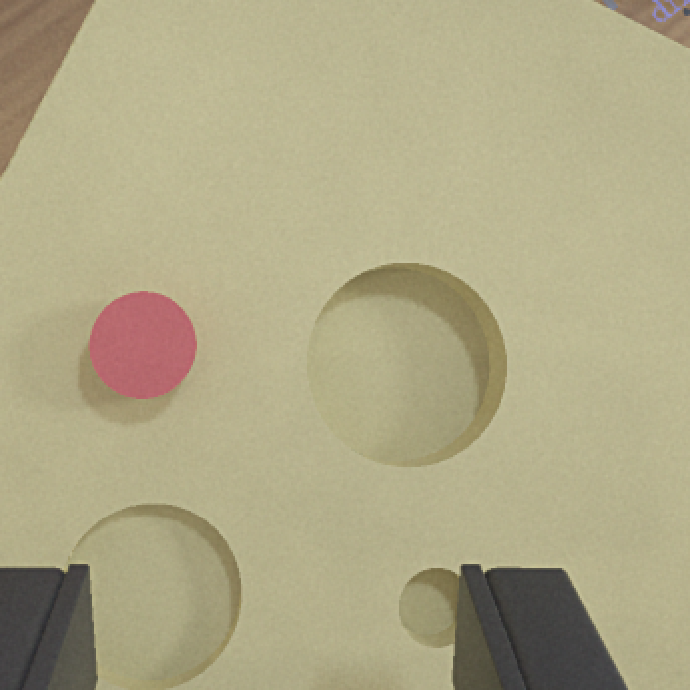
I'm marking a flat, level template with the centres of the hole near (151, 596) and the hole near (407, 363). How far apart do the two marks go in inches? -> 2.1 inches
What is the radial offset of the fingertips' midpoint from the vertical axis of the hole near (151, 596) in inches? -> 0.7 inches
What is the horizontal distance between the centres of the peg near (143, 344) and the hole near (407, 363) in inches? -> 1.7 inches
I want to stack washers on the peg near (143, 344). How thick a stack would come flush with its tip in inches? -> 0.3 inches
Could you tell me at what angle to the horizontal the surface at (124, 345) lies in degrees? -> 0 degrees
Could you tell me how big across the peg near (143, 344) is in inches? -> 0.6 inches
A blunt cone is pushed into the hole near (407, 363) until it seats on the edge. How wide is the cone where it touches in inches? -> 1.3 inches
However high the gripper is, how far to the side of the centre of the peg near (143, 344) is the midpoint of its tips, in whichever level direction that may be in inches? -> 1.5 inches
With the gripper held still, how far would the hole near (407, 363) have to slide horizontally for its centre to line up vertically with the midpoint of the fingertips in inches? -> 1.5 inches
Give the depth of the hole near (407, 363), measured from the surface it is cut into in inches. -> 0.3 inches
